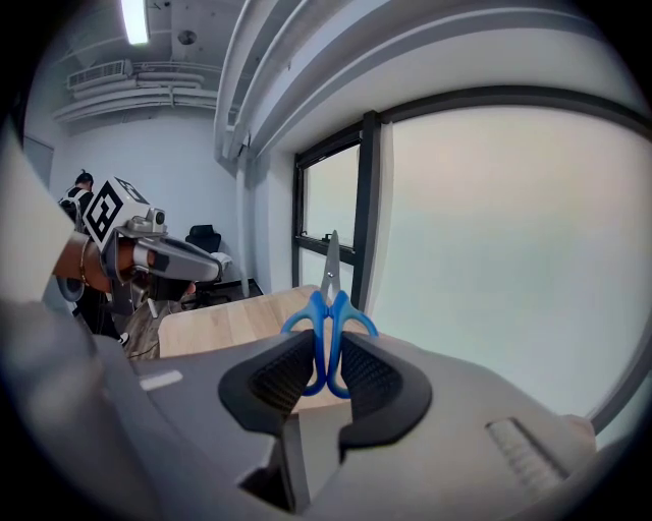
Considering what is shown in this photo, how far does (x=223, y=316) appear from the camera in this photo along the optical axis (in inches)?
21.32

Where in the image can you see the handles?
[356,321]

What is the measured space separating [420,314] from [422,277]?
0.208 meters

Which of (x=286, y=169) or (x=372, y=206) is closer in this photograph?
(x=372, y=206)

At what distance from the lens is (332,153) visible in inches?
40.06

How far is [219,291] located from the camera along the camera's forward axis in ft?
6.695

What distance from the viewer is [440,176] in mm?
568

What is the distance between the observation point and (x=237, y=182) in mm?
1605

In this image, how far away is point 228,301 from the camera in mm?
1861

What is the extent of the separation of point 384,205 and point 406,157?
0.943ft

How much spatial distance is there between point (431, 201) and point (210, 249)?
2161 millimetres

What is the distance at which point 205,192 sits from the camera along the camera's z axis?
5.360 ft

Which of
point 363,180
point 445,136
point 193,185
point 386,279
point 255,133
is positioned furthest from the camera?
point 193,185

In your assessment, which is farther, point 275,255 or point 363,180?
point 275,255

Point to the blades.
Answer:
(332, 263)

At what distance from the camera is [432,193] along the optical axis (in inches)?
24.20

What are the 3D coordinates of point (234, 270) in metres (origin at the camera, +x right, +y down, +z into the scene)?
(-1.446, 0.190, 2.135)

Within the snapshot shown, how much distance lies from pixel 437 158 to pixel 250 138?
1.954 metres

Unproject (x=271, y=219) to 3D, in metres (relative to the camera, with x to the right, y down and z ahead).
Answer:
(-0.561, -0.373, 1.413)
